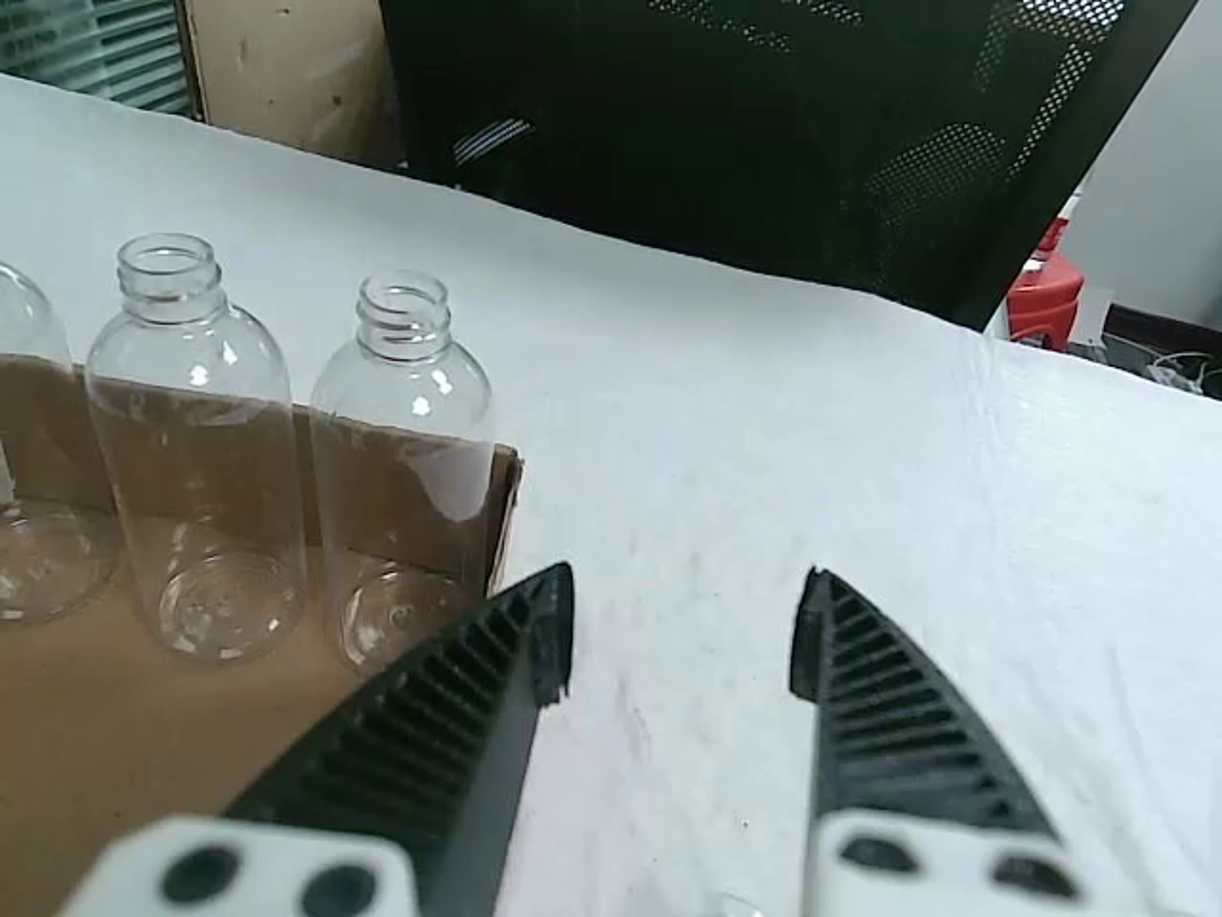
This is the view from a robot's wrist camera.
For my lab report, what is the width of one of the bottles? 41 mm.
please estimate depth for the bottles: 195 mm.
